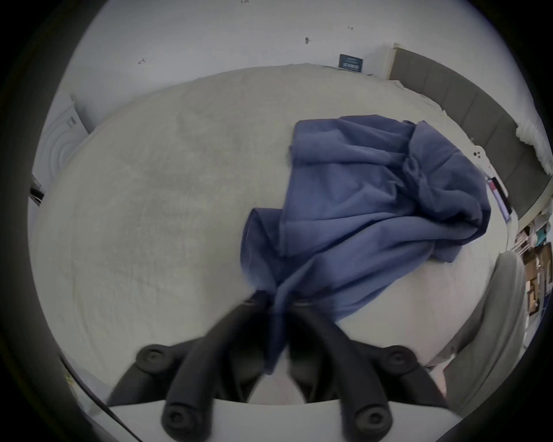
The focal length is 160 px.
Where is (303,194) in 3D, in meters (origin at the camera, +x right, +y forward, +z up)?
(0.026, 0.159, 0.027)

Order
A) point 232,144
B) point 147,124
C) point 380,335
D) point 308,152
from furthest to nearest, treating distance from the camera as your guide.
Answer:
point 147,124 → point 232,144 → point 308,152 → point 380,335

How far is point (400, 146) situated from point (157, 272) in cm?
32.2

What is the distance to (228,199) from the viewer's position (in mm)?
157

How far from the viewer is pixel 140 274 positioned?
4.60 inches

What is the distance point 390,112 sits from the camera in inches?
11.40

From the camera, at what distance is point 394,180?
160 mm

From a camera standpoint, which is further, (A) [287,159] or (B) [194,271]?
(A) [287,159]

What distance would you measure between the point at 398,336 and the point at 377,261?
7.6 cm

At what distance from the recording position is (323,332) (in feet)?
0.187

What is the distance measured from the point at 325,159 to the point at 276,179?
0.203ft

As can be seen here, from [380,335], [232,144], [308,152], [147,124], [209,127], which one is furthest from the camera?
[147,124]

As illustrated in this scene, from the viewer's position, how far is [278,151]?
0.192m

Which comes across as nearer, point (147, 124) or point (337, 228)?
point (337, 228)

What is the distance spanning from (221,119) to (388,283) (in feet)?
1.071

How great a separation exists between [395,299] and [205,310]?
0.164 m

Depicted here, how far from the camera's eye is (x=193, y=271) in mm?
123

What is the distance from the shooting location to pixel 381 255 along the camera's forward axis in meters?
0.127

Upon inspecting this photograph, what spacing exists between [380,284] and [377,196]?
8.9cm

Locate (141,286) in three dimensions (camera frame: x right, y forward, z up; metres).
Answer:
(-0.129, 0.112, -0.062)

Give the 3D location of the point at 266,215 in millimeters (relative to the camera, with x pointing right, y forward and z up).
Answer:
(-10, 147, 6)

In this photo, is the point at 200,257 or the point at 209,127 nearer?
the point at 200,257

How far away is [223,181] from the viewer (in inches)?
6.62
